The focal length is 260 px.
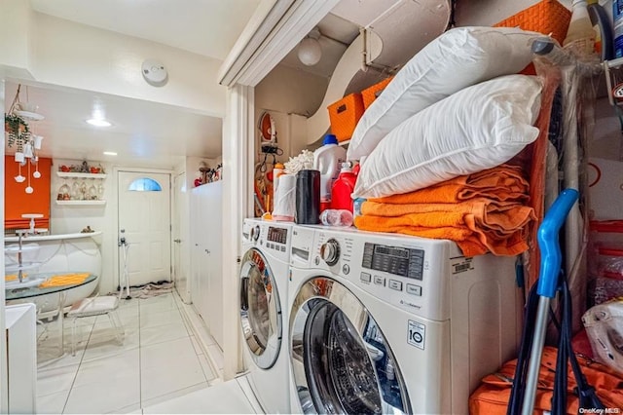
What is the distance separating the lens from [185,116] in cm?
212

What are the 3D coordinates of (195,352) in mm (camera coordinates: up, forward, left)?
(-1419, 2600, 1142)

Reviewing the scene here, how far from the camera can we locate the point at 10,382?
133 centimetres

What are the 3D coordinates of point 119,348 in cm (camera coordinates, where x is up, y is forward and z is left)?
(-142, 267, 194)

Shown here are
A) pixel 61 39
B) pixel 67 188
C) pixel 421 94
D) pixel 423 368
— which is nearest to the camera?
pixel 423 368

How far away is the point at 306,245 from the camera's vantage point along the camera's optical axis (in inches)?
38.1

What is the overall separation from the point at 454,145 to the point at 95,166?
535cm

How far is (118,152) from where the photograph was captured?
12.0ft

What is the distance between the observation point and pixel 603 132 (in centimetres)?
79

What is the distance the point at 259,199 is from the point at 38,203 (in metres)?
4.00

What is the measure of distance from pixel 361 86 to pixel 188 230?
10.4 ft

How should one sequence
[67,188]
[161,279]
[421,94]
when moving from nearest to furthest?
[421,94]
[67,188]
[161,279]

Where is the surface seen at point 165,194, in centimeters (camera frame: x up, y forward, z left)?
(24, 491, 270)

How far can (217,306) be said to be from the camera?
8.09 ft

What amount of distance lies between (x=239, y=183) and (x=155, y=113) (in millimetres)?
949

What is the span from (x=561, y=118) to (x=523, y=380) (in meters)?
0.63

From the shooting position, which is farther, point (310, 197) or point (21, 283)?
point (21, 283)

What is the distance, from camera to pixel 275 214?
136 centimetres

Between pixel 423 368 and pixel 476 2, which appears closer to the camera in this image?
pixel 423 368

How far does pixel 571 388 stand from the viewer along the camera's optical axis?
55cm

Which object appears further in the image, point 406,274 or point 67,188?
point 67,188

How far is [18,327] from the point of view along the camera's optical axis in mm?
1379

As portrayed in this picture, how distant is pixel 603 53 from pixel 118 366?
11.4 feet
